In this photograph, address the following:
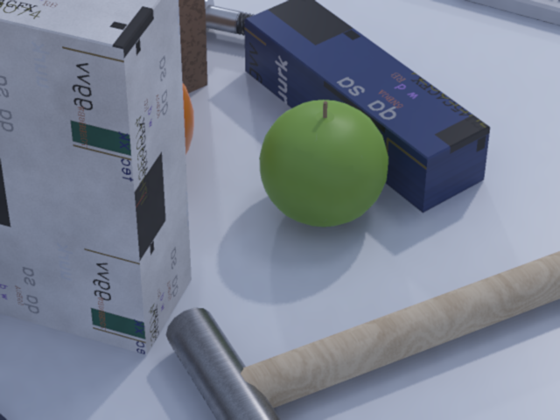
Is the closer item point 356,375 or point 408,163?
point 356,375

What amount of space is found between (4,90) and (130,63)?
7.1cm

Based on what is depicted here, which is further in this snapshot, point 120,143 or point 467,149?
point 467,149

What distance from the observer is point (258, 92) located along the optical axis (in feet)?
3.283

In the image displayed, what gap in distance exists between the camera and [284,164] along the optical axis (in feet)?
2.841

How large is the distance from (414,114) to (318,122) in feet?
0.246

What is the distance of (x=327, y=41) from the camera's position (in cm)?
97.0

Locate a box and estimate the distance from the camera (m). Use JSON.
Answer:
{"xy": [374, 86], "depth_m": 0.936}

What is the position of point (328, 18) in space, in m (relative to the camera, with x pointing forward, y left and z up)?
(0.988, -0.031, 0.121)

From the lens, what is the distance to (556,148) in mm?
960

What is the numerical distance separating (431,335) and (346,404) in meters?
0.058

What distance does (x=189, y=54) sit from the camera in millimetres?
981

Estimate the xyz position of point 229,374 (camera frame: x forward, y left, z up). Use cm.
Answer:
(78.4, 2.5, -8.3)

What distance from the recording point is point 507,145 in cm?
96.2

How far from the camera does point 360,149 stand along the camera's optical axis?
0.865 meters

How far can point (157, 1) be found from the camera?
72.3 cm

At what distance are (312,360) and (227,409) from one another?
0.052 metres

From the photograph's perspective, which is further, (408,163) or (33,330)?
(408,163)
